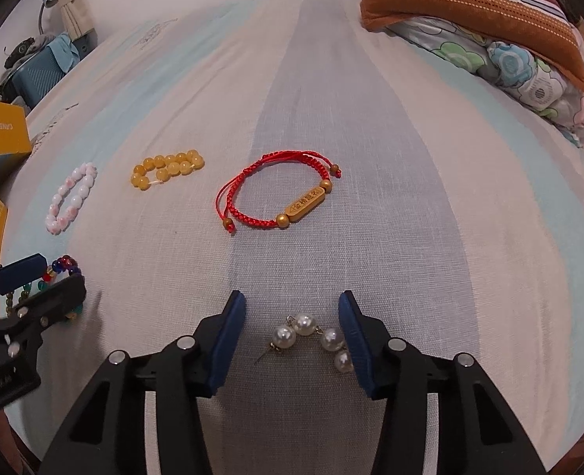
> How far away from the viewer does the bed near (x=425, y=257) sit in cm? Format: JSON
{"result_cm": 12.9}
> If you stretched a string from the bed near (x=425, y=257) straight to the pearl earrings near (x=305, y=323), how long would it be in cm? Format: JSON
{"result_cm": 8.1}
> I'd like to know how much farther the spot at pixel (x=255, y=255) is than the pearl earrings near (x=305, y=323) from where the camera is. [cm] Format: JSON
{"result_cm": 2.2}
